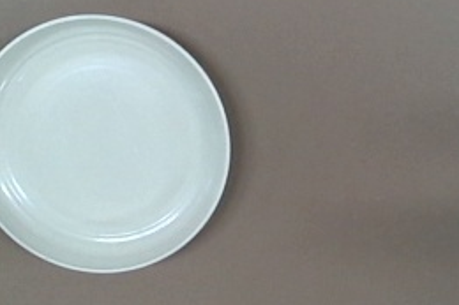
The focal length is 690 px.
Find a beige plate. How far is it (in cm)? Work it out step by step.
Location: (97, 141)
Endpoints: (14, 240), (181, 46)
Span in the image = √((181 − 14)² + (240 − 46)²) = 256 px
Physical span ≈ 20.4 cm
Distance from the camera = focal length × physical span / span in the image = 690 × 20.4 / 256 = 55.0 cm
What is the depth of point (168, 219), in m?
0.539
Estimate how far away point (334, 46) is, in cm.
51.3
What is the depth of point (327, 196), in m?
0.538
